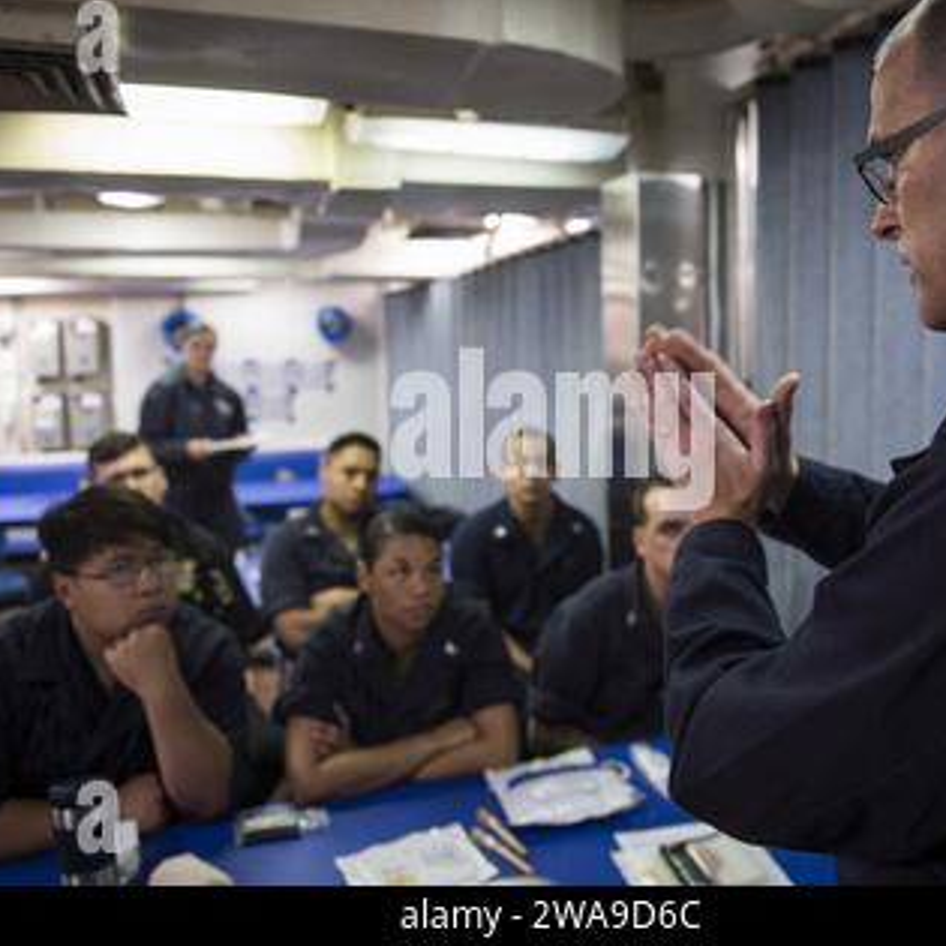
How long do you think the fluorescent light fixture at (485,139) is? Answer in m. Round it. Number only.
0.6
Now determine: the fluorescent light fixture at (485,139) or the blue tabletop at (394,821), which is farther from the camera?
fluorescent light fixture
